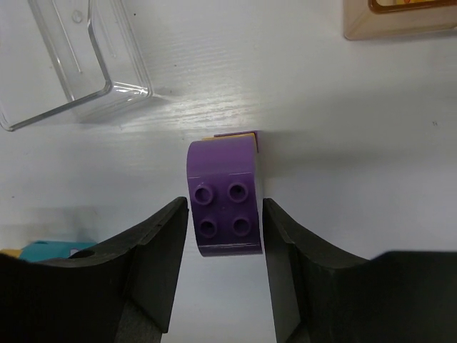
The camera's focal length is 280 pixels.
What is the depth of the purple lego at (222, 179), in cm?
13.6
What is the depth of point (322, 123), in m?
0.209
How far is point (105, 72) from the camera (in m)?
0.224
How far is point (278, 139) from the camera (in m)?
0.215
